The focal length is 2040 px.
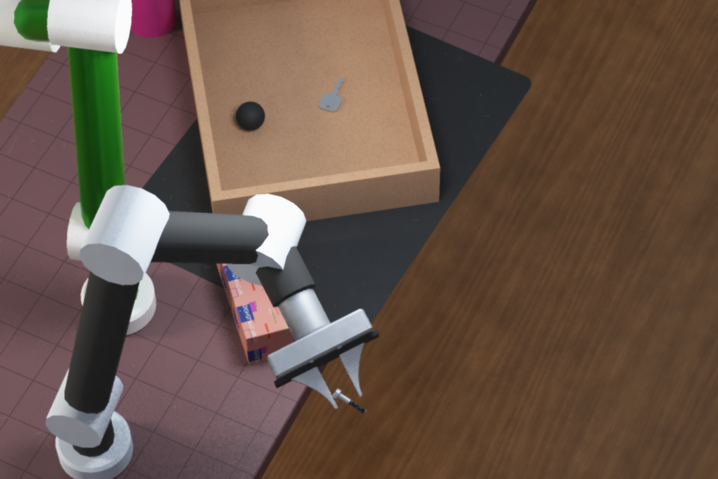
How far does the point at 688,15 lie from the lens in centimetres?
380.4

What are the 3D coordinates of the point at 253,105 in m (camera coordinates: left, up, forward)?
(0.144, 0.181, 2.772)

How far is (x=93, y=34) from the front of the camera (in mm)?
2262

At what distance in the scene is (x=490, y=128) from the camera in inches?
110.12

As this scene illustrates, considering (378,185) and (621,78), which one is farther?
(621,78)

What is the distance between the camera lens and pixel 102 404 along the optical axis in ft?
7.81

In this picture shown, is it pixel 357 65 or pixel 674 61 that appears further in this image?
pixel 674 61

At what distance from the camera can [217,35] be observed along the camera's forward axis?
2.90m

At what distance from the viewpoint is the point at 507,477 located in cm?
325.3

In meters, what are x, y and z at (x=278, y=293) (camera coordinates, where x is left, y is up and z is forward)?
(0.088, -0.058, 2.231)

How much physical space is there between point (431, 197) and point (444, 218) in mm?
832

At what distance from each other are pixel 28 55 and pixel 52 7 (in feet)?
5.04

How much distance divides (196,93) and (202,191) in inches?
5.19

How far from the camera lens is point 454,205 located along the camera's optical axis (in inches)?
140.21

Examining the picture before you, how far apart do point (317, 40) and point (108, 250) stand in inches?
35.87

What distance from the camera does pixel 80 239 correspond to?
8.116ft

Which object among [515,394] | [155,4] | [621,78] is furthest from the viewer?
[621,78]
